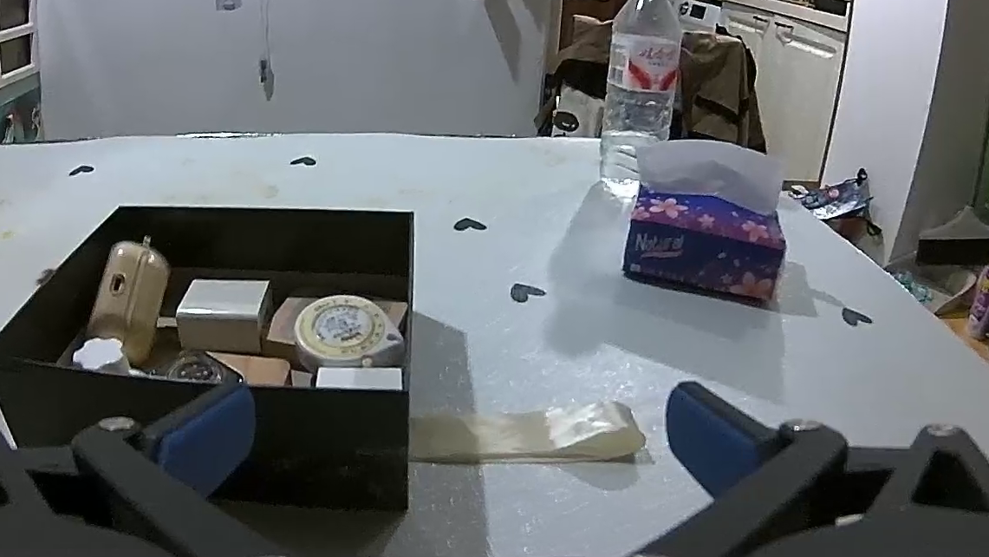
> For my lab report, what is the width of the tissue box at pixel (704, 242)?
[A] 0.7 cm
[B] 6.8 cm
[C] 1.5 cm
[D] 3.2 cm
B
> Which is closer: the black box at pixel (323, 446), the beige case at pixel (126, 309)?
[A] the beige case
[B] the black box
B
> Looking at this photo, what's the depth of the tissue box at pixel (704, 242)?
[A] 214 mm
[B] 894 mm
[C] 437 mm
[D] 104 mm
C
